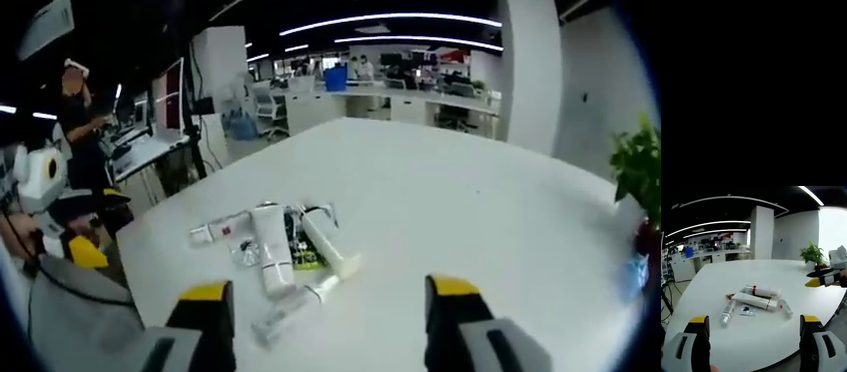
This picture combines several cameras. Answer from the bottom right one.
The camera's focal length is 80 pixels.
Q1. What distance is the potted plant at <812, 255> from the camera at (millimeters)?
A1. ~776mm

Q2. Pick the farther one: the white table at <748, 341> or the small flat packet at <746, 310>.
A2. the small flat packet

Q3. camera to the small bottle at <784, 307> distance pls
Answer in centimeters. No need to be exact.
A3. ~29cm

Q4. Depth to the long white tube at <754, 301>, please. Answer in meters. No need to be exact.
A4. ~0.32m

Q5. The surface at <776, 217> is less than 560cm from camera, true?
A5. yes

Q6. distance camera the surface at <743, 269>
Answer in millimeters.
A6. ~767mm

